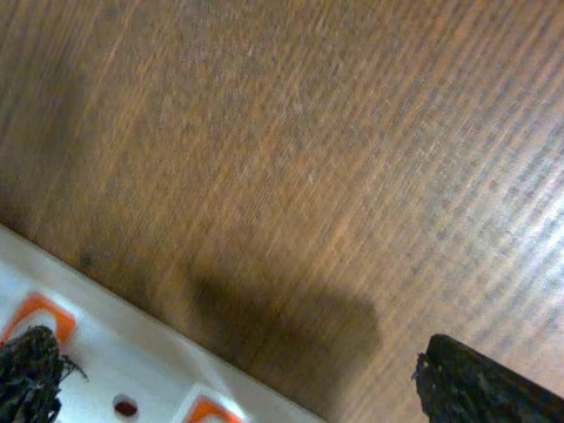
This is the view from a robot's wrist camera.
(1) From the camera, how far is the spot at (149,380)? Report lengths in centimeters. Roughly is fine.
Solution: 9 cm.
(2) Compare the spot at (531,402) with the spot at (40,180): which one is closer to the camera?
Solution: The spot at (531,402).
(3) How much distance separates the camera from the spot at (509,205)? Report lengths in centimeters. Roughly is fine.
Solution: 11 cm.
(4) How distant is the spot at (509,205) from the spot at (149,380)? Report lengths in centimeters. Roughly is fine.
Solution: 11 cm.
